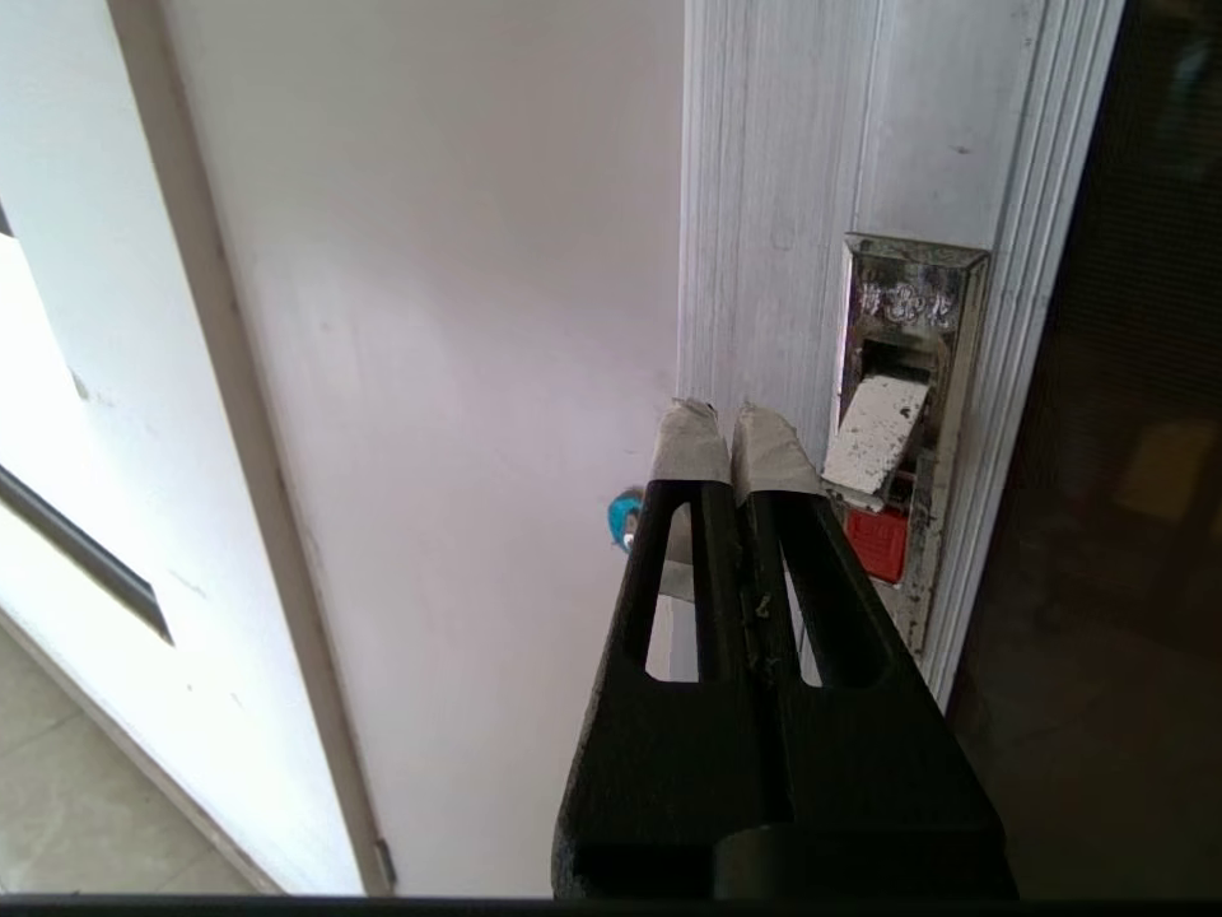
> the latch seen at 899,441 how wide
In reality, the latch seen at 899,441 is 1.4 cm wide.
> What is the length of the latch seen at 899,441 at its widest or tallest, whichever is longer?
The real-world length of the latch seen at 899,441 comes to approximately 2.8 cm.
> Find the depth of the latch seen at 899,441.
The estimated depth of the latch seen at 899,441 from the camera is 17.3 cm.
